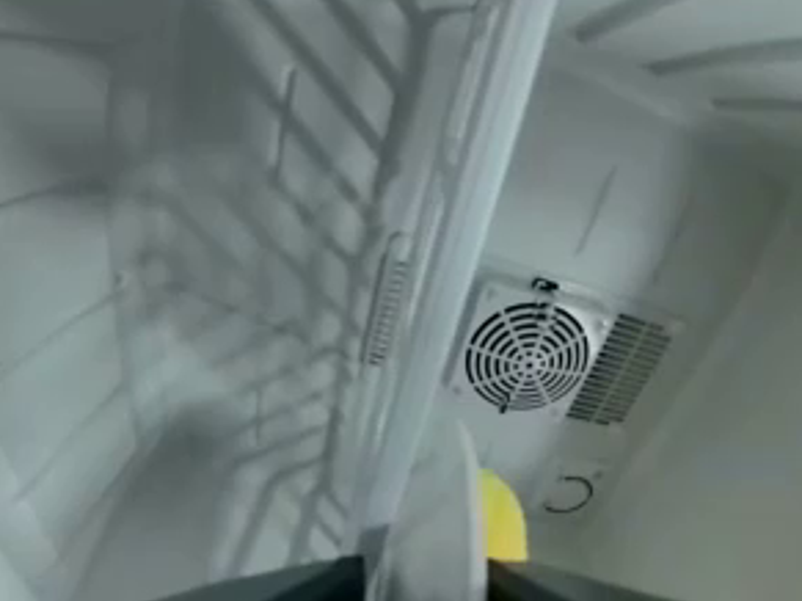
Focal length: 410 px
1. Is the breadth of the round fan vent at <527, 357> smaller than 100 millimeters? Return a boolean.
true
